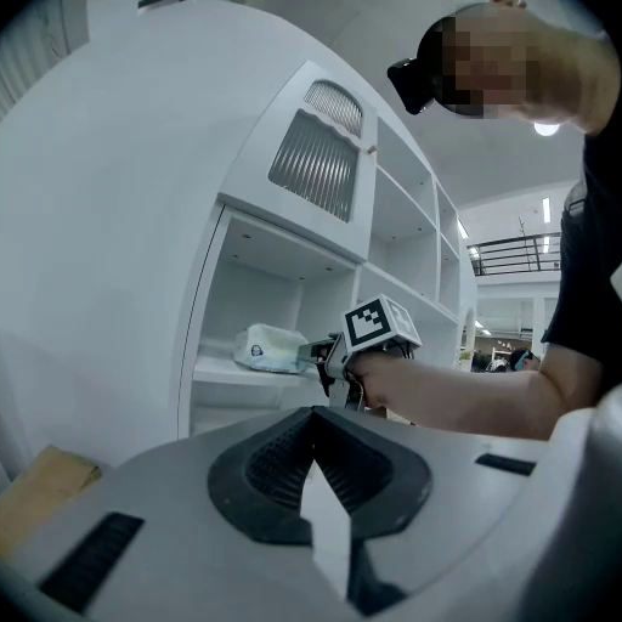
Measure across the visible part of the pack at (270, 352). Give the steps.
True size ~ 7.5 cm
Endpoints: (267, 370), (276, 327)
Size in pixels = sqrt((276 - 267)**2 + (370 - 327)**2) = 44 px
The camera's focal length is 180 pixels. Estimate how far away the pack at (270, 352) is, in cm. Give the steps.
Distance from the camera = focal length * true size / size in pixels = 180 * 7.5 / 44 = 30.7 cm
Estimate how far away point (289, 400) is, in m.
0.49
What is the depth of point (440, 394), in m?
0.16
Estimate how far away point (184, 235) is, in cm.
21.6
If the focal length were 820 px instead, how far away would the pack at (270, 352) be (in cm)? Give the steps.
Distance from the camera = focal length * true size / size in pixels = 820 * 7.5 / 44 = 139.8 cm
